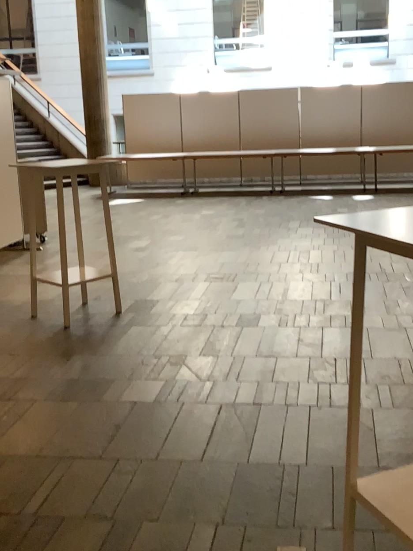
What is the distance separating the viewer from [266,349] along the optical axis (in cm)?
455

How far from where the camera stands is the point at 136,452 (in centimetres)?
331

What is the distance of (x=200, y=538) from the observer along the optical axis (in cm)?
264

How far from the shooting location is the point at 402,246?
6.51 ft

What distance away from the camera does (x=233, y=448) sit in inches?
129

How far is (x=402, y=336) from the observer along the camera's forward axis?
15.2 feet

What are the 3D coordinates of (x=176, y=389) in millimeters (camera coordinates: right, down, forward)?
(-163, 624, 3993)

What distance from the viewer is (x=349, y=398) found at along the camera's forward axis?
226 cm

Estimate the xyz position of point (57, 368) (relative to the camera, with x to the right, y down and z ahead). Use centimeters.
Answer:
(-90, 56, 438)

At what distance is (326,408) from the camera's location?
3.65 meters

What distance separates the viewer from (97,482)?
3.06 metres
